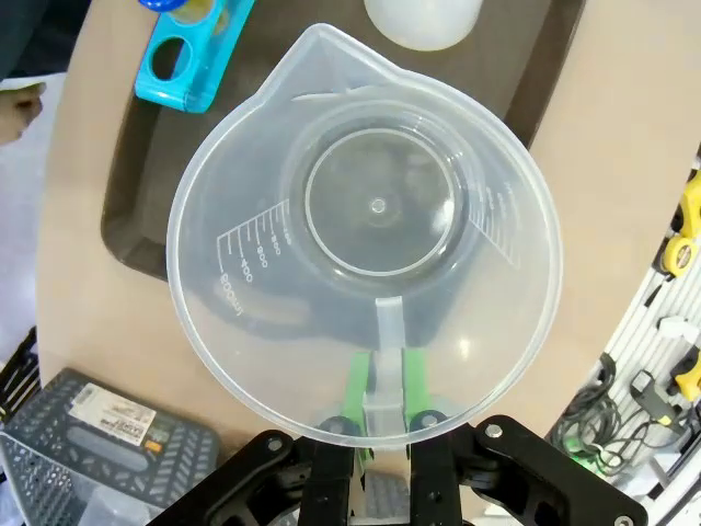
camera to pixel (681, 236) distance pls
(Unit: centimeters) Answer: Roughly 44.9 cm.
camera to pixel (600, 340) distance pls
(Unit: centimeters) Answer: Roughly 37.7 cm.
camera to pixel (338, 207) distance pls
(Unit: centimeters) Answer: Roughly 18.3 cm.
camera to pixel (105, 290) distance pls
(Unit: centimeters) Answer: Roughly 32.1 cm.
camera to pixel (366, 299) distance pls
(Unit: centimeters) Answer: Roughly 17.9 cm.
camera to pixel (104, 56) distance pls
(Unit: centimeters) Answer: Roughly 24.6 cm.
